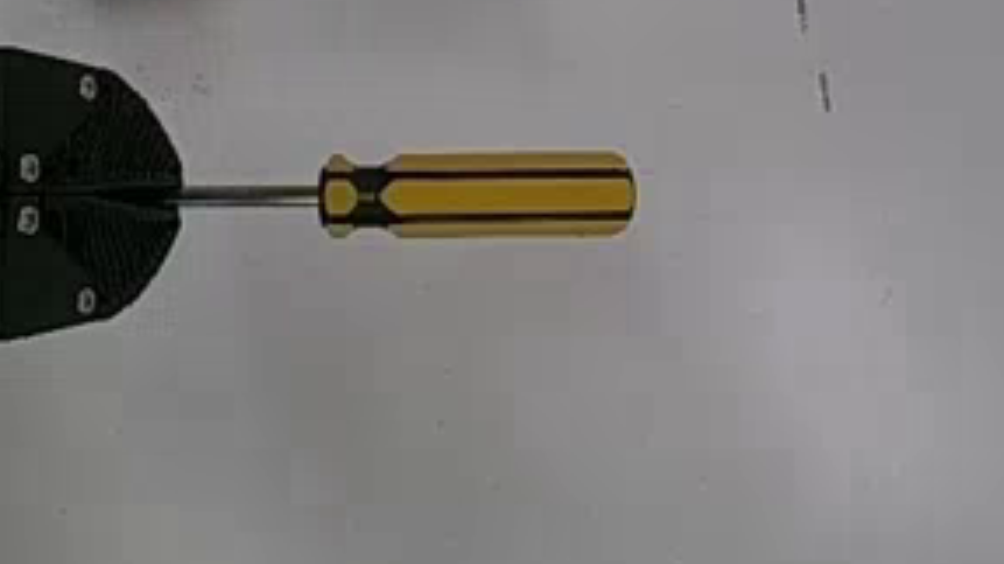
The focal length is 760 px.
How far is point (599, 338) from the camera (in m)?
0.304
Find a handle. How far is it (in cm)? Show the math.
Location: (491, 194)
Edge pixels: (320, 196), (634, 196)
Apparent size = 634 - 320 = 314 px
Physical size ~ 8.1 cm
Distance = focal length * physical size / apparent size = 760 * 8.1 / 314 = 19.6 cm
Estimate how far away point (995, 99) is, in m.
0.352
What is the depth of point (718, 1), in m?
0.317
